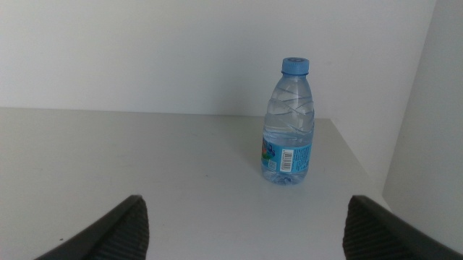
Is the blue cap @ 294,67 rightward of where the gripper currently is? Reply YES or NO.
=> YES
